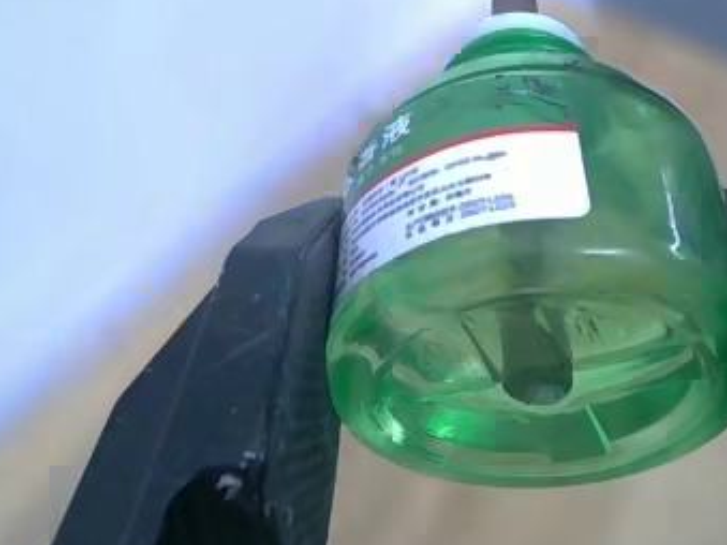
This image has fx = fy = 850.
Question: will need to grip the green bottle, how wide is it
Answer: 4.6cm

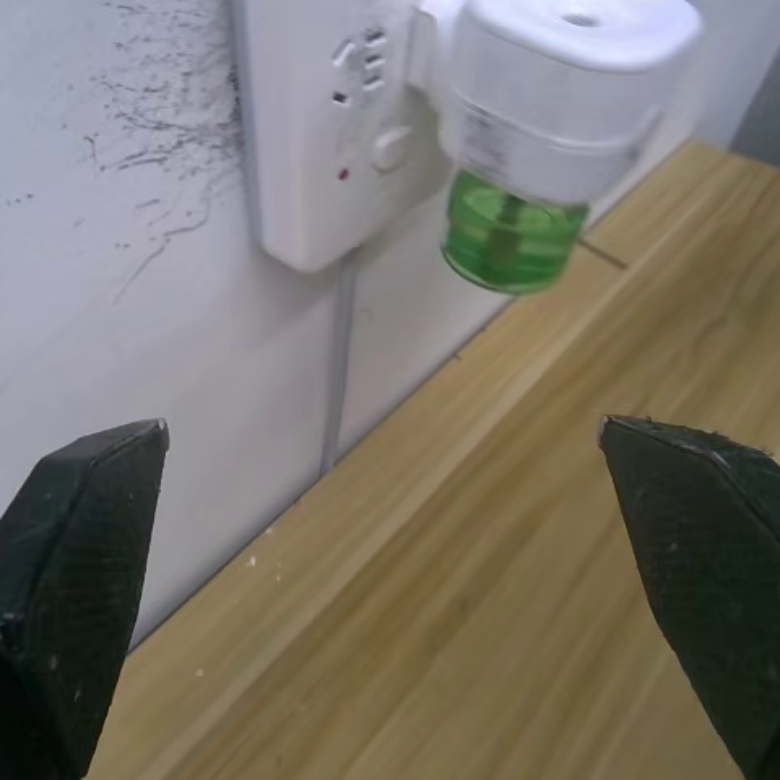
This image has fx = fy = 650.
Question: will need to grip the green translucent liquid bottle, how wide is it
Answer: 3.8cm

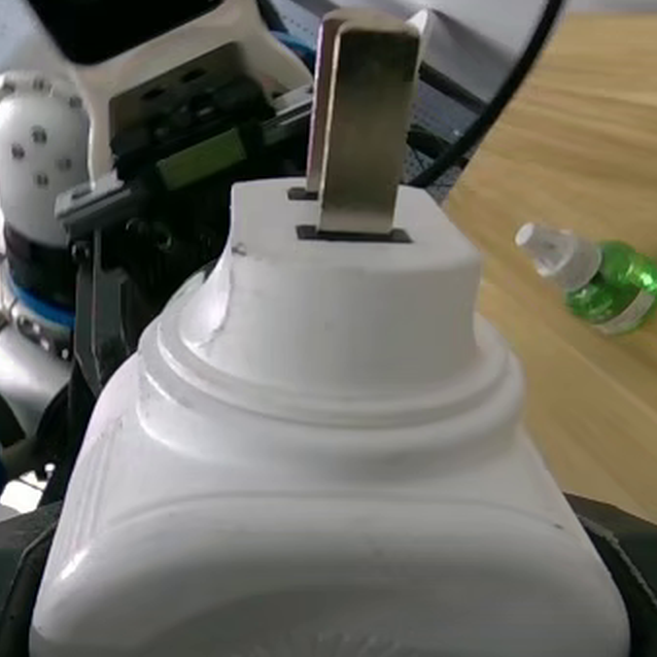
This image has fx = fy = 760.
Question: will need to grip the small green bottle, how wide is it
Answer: 3.5cm

